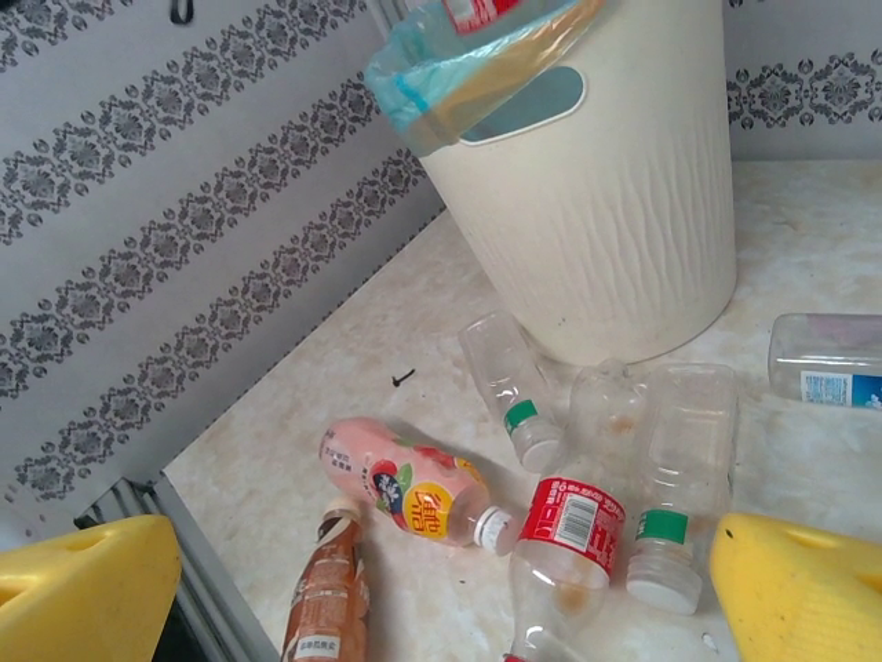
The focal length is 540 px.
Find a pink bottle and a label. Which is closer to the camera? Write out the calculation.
Pink bottle: pixel (430, 490), depth: about 40.1 cm
Label: pixel (573, 516), depth: about 33.9 cm
Comparison: 33.9 < 40.1
Answer: label
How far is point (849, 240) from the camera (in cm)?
48.1
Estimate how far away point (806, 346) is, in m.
0.368
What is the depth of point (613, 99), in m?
0.324
